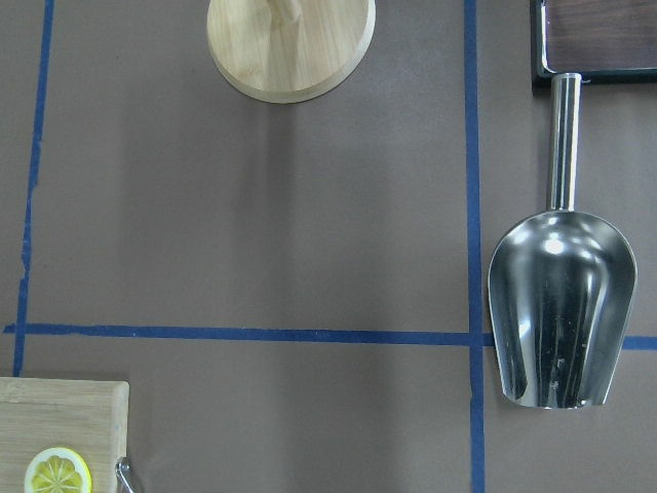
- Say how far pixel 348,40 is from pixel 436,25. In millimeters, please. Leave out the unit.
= 77
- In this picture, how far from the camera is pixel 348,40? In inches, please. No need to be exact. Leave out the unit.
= 16
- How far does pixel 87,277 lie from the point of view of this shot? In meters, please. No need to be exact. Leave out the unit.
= 0.43
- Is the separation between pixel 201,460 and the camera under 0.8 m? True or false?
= true
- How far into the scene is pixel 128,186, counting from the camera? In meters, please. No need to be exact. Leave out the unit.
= 0.43
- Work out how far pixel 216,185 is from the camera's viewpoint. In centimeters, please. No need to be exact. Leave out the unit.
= 42
